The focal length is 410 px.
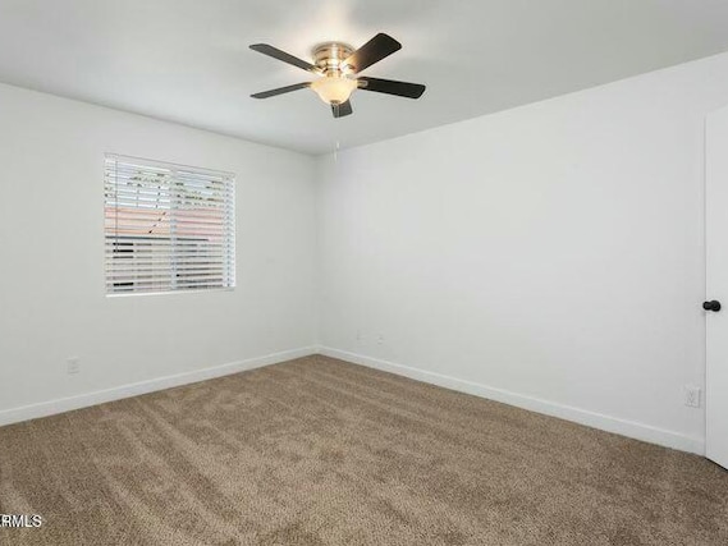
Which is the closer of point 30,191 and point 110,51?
point 110,51

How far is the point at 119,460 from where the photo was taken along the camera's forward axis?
246cm

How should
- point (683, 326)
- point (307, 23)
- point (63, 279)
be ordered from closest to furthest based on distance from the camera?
point (307, 23) → point (683, 326) → point (63, 279)

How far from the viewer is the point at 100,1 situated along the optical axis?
1.95m

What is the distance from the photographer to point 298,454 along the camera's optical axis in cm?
258

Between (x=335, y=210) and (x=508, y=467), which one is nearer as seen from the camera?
(x=508, y=467)

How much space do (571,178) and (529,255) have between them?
0.66 m

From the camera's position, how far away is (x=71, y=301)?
3239 mm

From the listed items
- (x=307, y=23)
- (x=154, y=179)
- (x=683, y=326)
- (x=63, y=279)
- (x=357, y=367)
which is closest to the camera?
(x=307, y=23)

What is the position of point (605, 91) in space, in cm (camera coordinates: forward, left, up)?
(292, -171, 128)

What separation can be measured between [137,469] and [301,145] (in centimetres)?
343

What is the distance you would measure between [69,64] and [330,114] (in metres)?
1.85

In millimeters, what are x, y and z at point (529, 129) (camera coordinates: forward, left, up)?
(3319, -1328, 1156)

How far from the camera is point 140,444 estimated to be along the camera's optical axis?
8.78ft

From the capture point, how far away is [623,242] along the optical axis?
9.43 feet

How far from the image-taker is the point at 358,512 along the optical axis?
2.00 metres

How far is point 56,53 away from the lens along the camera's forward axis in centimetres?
244

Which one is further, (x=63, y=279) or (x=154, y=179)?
(x=154, y=179)

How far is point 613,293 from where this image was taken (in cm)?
293

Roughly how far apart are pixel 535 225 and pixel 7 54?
3784 mm

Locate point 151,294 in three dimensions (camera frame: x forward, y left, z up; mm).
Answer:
(3725, 1957, -199)

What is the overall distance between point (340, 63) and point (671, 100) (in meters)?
2.14

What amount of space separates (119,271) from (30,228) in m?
0.71
